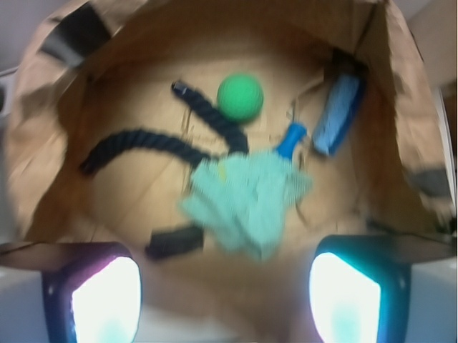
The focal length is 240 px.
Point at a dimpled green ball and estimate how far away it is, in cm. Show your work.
Pixel: (240, 96)
Edge pixels: (240, 73), (240, 123)
Apparent size = 123 - 73 = 50 px
Physical size ≈ 4.5 cm
Distance from the camera = focal length × physical size / apparent size = 240 × 4.5 / 50 = 21.6 cm
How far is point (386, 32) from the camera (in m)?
0.13
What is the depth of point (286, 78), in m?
0.23
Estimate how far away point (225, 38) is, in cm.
22.1
